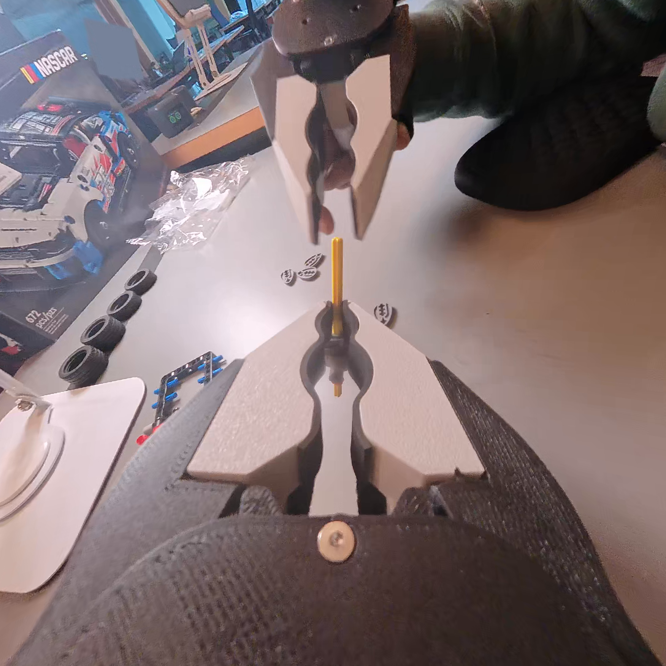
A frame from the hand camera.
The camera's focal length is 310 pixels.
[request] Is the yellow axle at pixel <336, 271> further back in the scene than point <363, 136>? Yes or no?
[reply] no
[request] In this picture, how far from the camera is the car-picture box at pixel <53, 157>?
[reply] 0.449m
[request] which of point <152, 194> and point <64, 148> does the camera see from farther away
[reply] point <152, 194>
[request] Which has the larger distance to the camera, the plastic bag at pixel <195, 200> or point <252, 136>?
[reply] point <252, 136>
